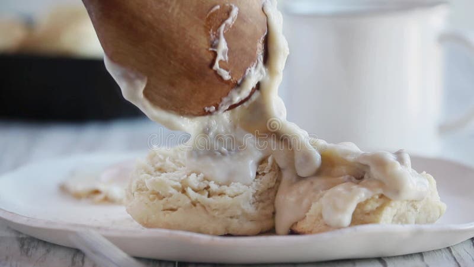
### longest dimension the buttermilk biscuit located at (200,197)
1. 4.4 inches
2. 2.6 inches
2

